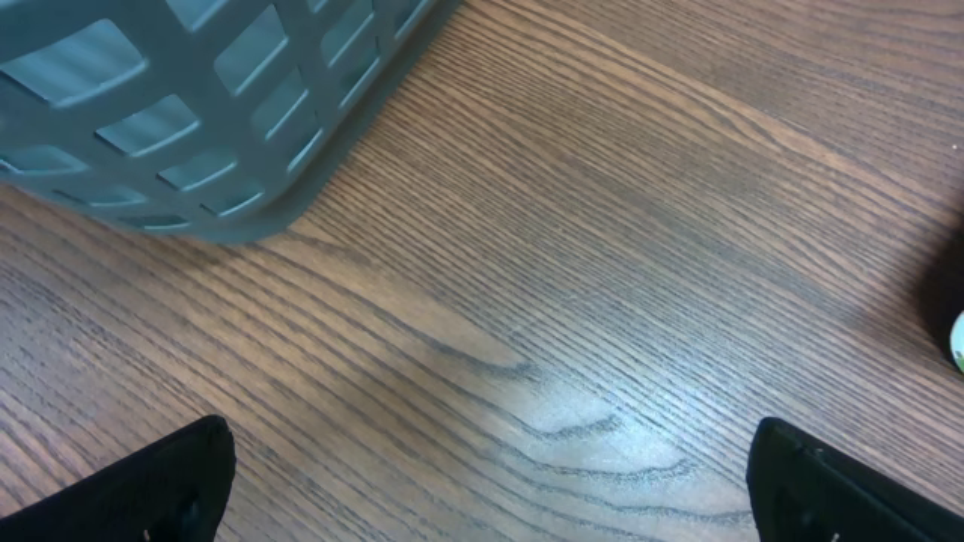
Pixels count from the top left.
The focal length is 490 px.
<question>Could you work out how far sideways the hand has to go to line up with the basket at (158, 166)? A rough figure will do.</question>
<answer>About 0.08 m to the left, I think.</answer>
<question>how far up or down should you move the gripper, in its own frame, to line up on the basket? A rough figure will do.</question>
<answer>Move 0.04 m up.</answer>
<question>Forward distance along the approach axis, fingertips to the basket? A rough figure will do.</question>
<answer>The basket: 0.05 m.</answer>
